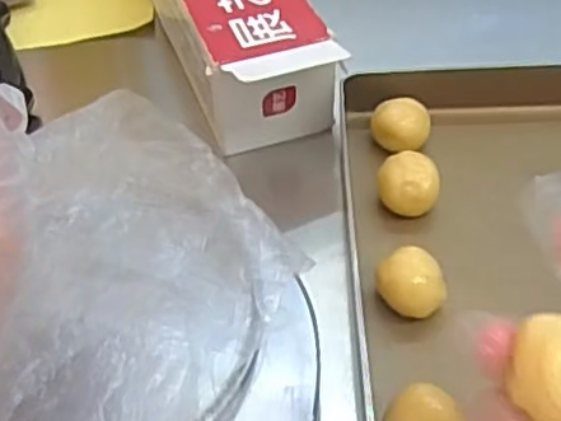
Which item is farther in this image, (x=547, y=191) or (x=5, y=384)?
(x=5, y=384)

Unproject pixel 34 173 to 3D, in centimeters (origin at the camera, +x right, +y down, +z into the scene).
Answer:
(-11.0, -1.7, 35.0)

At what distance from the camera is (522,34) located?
0.450 metres

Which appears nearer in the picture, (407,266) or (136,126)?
(407,266)

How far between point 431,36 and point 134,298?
0.816 ft

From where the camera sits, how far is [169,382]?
0.280m

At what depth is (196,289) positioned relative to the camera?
30.5 centimetres

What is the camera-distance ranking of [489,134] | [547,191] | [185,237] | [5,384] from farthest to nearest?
[489,134] > [185,237] > [5,384] > [547,191]

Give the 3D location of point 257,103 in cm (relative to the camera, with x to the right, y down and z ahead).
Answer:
(-1.1, -5.3, 38.9)

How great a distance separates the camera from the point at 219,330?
0.952 feet

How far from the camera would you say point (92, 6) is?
50.2 cm

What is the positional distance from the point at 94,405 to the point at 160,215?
0.283 ft

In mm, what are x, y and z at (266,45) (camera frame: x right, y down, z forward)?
(-7, -80, 374)

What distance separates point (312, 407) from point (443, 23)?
0.266 meters

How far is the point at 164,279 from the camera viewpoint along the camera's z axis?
0.311 metres

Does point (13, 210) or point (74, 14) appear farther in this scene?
point (74, 14)

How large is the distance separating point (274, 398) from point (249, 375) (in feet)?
0.041

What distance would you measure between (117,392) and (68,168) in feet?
0.383

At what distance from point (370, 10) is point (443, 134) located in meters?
0.126

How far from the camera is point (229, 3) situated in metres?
0.398

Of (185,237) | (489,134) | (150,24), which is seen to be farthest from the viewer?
(150,24)

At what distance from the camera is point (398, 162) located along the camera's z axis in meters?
0.359

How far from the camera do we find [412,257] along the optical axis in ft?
1.067
